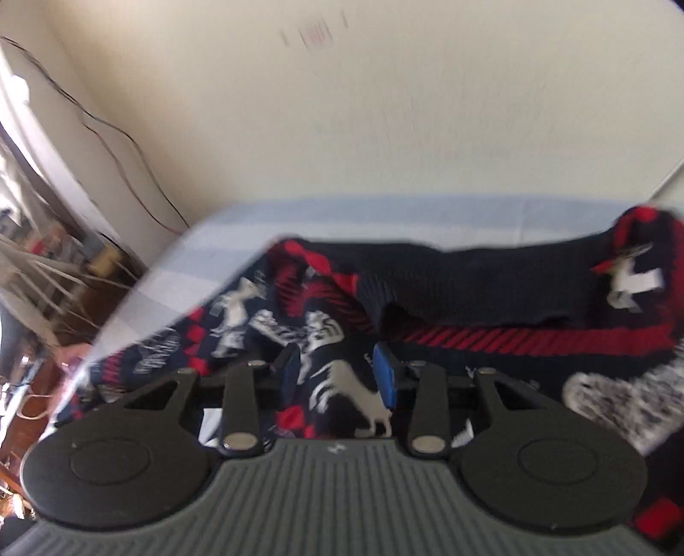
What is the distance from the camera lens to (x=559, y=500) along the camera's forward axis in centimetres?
4.0

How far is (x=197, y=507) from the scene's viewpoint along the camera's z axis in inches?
1.66

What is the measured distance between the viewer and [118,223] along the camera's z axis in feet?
1.969

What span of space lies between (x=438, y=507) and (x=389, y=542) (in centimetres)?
1.1

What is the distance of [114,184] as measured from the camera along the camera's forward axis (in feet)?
1.872

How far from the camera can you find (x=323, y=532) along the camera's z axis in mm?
41

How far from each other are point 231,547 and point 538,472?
58mm

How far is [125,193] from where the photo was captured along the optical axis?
597mm

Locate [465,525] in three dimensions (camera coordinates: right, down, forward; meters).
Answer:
(0.020, 0.040, 0.040)

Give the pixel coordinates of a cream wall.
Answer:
(385, 107)

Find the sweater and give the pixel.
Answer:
(470, 278)

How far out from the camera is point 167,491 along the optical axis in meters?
0.043

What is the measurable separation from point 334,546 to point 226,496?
0.070 ft

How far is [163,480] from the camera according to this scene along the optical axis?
4.6 cm

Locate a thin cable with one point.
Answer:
(145,162)

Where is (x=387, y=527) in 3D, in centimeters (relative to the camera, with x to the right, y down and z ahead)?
(0.7, 3.9, 4.1)

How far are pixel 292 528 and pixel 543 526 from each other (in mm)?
43
